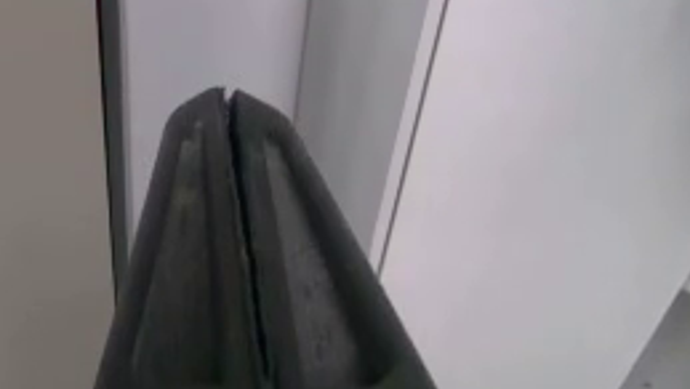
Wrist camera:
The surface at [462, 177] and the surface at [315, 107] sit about 221 millimeters from each other.
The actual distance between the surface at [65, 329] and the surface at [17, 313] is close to 39 millimeters.
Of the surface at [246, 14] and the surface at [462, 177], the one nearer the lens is the surface at [462, 177].
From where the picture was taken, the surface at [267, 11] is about 795 millimeters away.
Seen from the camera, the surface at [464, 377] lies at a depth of 779 millimeters.
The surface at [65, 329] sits 634 millimeters from the camera.
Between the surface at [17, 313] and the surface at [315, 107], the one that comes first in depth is the surface at [17, 313].
